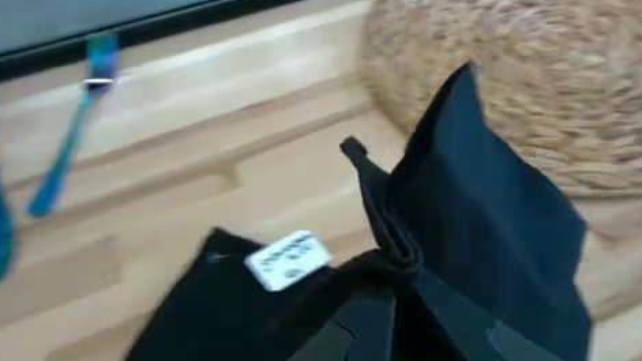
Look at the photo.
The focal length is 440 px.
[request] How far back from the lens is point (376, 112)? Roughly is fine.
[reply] Approximately 401 mm
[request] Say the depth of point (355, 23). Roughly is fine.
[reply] Approximately 482 mm
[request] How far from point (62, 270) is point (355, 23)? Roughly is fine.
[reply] Approximately 360 mm
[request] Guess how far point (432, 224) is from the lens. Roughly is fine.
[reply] Approximately 130 mm
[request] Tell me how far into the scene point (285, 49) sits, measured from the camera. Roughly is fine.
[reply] Approximately 461 mm
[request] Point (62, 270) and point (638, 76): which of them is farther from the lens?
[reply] Point (638, 76)
